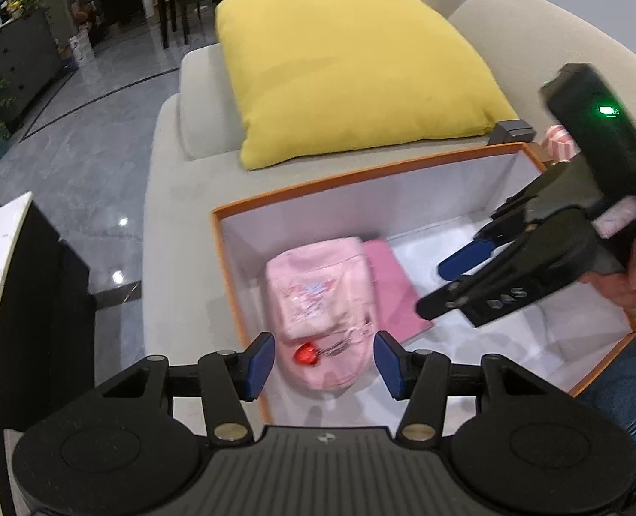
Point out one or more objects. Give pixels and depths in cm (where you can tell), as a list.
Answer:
- small red charm (305, 356)
- yellow cushion (354, 66): 34.8 cm
- orange-rimmed box (414, 178): 24.4 cm
- darker pink case (393, 289): 27.1 cm
- pale pink pouch (320, 293)
- sofa (170, 182): 43.1 cm

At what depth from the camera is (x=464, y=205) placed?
297mm

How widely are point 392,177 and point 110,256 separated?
0.881 m

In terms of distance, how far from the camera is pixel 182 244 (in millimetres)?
366

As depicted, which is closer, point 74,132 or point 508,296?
point 508,296

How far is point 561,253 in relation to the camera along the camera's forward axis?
100mm

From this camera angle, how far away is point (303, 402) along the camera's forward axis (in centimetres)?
23.1

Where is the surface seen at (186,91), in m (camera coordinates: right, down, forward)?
(-0.231, -0.290, 0.471)

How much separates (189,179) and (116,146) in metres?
1.108

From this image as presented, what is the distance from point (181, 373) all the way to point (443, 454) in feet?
0.253

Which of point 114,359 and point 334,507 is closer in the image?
point 334,507

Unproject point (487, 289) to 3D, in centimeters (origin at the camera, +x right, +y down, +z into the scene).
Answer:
(7.4, 1.3, 12.6)

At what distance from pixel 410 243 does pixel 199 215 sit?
25.5cm

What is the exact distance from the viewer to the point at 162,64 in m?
1.766

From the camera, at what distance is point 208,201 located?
1.280ft

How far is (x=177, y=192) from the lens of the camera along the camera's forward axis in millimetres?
415

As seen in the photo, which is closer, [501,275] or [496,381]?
[496,381]

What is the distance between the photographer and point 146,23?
2.682 metres
